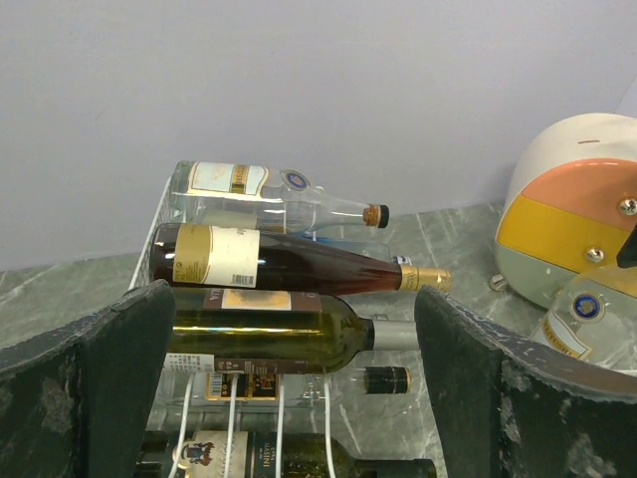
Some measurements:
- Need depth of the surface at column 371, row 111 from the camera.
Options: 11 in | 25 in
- 25 in
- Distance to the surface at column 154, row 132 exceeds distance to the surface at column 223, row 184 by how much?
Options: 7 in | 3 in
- 3 in
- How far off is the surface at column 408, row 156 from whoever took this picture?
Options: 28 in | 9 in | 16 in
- 28 in
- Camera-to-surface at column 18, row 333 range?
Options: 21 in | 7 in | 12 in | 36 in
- 21 in
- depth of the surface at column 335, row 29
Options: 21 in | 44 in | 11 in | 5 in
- 21 in
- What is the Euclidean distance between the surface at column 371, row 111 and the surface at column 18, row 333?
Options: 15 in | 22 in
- 22 in
